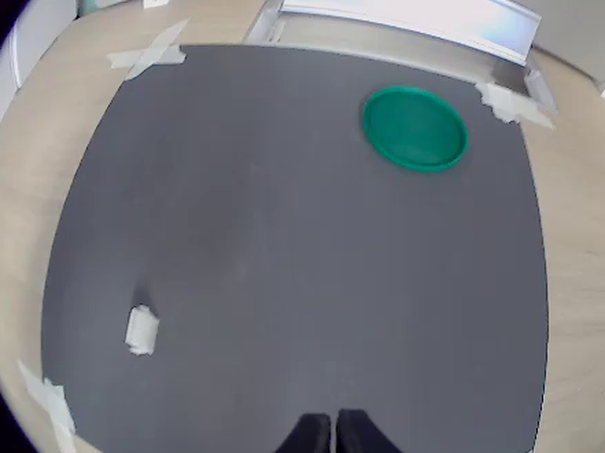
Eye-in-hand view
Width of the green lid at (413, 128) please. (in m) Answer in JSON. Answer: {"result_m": 0.088}
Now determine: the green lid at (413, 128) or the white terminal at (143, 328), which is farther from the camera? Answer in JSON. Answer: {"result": "green lid"}
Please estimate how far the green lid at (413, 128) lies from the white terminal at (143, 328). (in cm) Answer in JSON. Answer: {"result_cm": 24.9}
